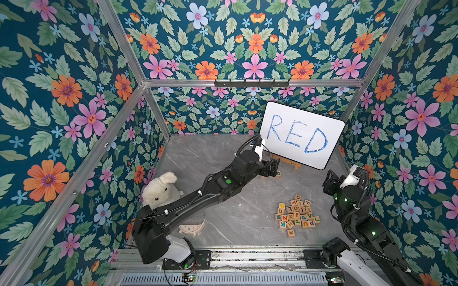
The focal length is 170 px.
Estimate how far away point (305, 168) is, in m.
1.045
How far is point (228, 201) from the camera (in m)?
0.927
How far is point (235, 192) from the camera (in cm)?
55.0
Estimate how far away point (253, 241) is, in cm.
80.7
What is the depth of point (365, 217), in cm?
51.9
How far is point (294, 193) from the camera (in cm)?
95.3
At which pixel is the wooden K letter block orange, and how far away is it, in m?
(290, 232), 0.801 m
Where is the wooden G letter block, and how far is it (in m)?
(298, 197), 0.906 m
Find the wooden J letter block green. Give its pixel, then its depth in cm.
(316, 219), 83.9 cm
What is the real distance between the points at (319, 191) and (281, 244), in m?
0.363
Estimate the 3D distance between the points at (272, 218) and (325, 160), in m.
0.420
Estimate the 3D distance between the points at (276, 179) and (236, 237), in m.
0.377
